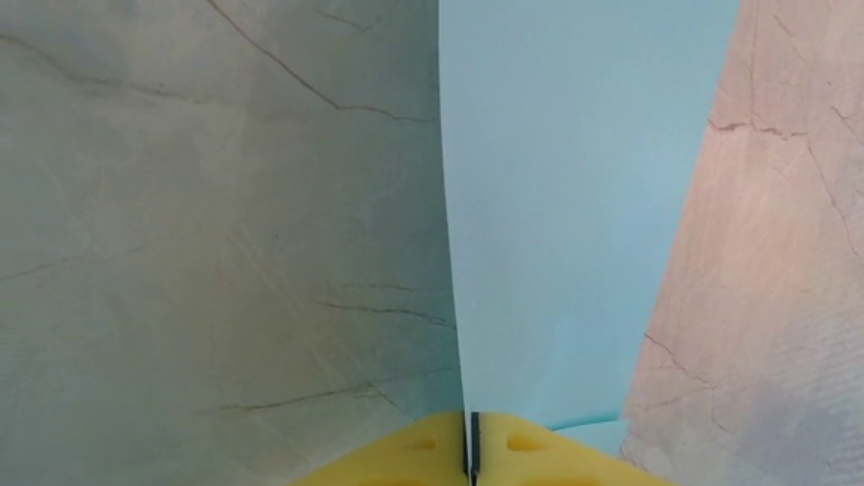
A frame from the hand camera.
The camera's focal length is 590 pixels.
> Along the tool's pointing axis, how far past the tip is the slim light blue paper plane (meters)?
0.052
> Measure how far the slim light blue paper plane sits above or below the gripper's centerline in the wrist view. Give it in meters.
up 0.058
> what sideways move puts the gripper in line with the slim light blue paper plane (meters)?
right 0.023
